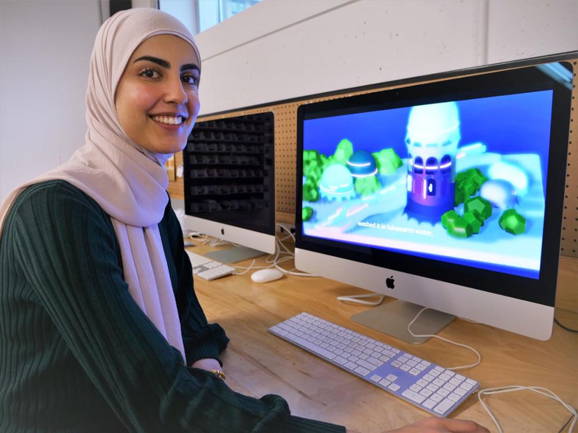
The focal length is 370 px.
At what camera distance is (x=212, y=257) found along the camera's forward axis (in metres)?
1.49

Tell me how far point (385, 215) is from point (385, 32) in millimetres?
757

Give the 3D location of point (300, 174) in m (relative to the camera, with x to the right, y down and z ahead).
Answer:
(0.03, -0.13, 1.08)

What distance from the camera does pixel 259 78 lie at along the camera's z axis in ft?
5.80

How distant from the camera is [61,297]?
1.51 feet

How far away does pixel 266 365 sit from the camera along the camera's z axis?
723 mm

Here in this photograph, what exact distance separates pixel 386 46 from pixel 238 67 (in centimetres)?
89

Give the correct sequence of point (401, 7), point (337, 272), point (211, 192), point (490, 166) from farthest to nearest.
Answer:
point (211, 192)
point (401, 7)
point (337, 272)
point (490, 166)

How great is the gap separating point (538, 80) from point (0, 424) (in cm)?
101

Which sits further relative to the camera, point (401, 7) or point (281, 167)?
point (281, 167)

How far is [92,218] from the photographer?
0.52 m

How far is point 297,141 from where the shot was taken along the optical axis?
1076mm

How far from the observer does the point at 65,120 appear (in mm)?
3170

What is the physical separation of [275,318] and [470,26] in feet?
3.26

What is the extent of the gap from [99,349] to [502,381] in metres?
0.66

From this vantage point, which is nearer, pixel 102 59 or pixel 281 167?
pixel 102 59

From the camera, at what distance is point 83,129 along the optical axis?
326 centimetres

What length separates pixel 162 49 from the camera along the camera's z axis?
0.71m

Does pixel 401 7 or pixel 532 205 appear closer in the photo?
pixel 532 205

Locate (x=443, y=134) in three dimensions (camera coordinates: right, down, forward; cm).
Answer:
(32, -17, 75)

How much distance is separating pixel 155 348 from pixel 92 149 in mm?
422

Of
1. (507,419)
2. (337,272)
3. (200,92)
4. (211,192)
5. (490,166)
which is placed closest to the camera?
(507,419)

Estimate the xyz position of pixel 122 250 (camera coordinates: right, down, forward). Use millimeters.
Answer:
(-279, 57, 614)
